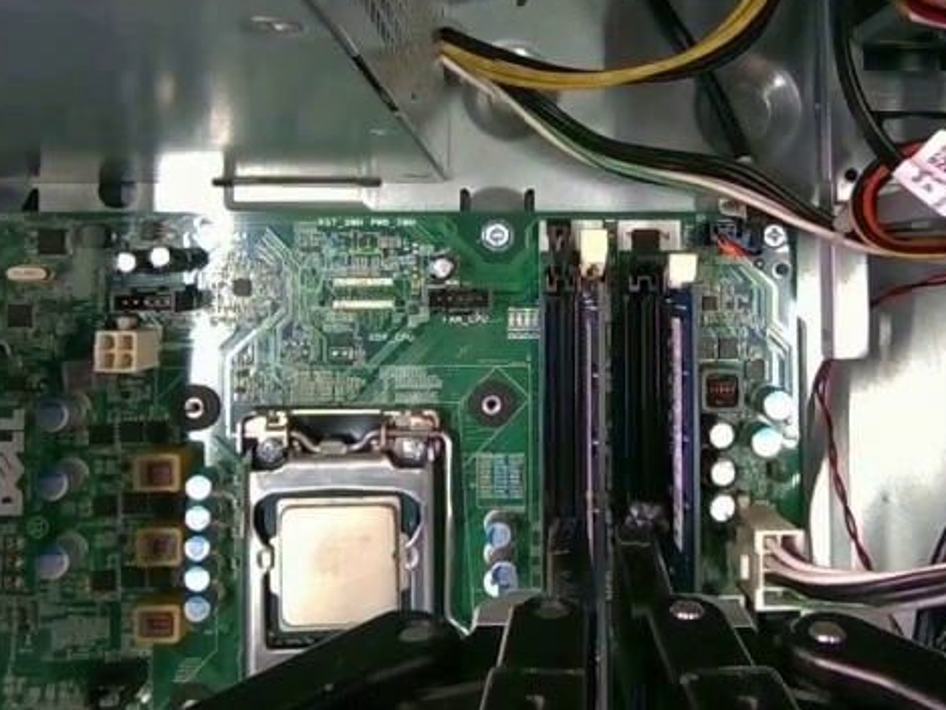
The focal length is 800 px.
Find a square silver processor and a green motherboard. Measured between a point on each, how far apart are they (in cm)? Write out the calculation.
Square silver processor: at (339, 545), depth ~ 19.7 cm
Green motherboard: at (146, 388), depth ~ 20.2 cm
Offset across the image ~ 6.3 cm
Depth offset = 20.2 - 19.7 = 0.5 cm
Straight-line distance = sqrt(offset across the image**2 + depth offset**2) = sqrt(6.3**2 + 0.5**2) = 6.3 cm
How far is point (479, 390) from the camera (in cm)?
20.6
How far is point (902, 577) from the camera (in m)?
0.164
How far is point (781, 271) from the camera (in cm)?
21.1
